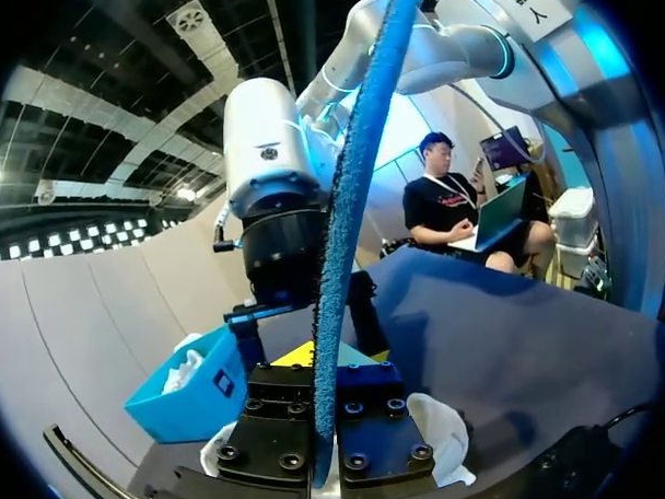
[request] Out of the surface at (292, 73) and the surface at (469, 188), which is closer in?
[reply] The surface at (469, 188).
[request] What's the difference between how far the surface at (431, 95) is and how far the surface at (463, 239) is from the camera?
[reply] 0.86 meters.
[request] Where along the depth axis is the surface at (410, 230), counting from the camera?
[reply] 1.34 meters.
